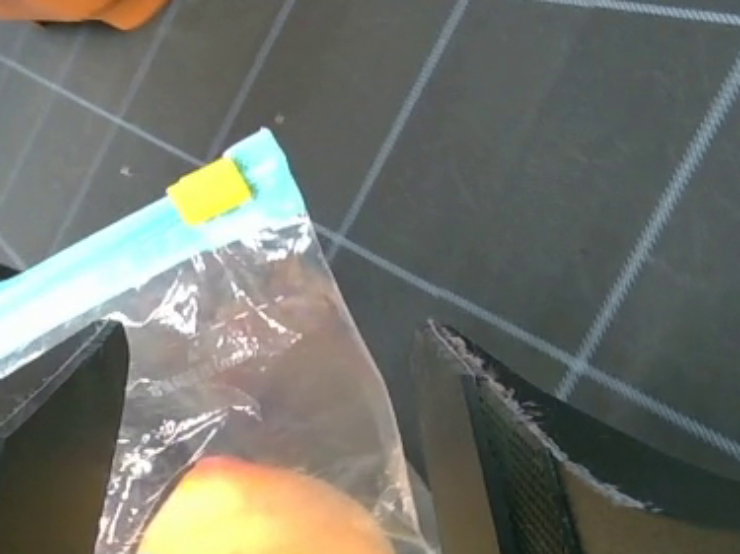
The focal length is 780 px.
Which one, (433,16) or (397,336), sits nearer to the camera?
(397,336)

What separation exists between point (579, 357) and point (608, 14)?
0.112 m

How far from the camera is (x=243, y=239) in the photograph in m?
0.149

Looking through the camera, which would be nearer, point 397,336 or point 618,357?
point 618,357

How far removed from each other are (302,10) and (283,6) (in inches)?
0.64

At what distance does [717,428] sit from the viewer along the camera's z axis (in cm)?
20.2

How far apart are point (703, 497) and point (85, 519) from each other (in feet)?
0.296

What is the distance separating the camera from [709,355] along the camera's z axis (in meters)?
0.208

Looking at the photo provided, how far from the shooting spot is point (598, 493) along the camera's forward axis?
7.5 cm

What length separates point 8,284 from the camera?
0.158 metres

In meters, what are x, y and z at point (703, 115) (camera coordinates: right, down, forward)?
(0.093, -0.046, 0.227)

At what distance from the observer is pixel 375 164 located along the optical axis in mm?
299

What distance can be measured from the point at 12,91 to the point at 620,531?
58.7 cm

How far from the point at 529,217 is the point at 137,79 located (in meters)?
0.280

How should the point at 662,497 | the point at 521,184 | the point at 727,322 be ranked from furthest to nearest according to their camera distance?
the point at 521,184, the point at 727,322, the point at 662,497

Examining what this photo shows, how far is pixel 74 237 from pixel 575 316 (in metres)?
0.303

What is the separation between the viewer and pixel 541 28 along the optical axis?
270 millimetres

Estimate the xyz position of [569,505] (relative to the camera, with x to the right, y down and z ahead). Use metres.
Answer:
(0.019, 0.022, 0.079)

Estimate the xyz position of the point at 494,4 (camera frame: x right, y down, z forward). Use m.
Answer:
(0.045, -0.100, 0.286)

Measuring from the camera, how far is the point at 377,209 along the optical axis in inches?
11.46

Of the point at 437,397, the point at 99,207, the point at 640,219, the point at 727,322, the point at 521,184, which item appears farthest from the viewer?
the point at 99,207

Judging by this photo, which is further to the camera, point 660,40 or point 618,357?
point 660,40

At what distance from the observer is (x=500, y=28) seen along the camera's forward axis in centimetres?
28.1
